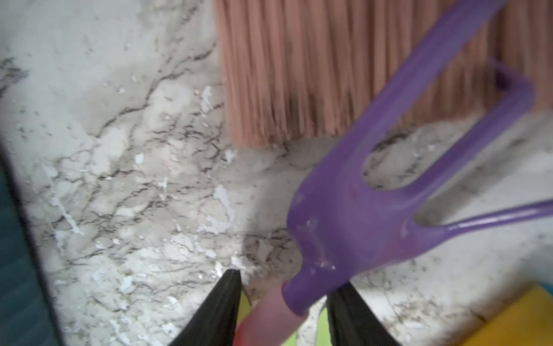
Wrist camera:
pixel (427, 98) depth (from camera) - 65 millimetres
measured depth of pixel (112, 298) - 130 millimetres
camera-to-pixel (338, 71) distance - 68 millimetres
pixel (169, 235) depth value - 109 millimetres
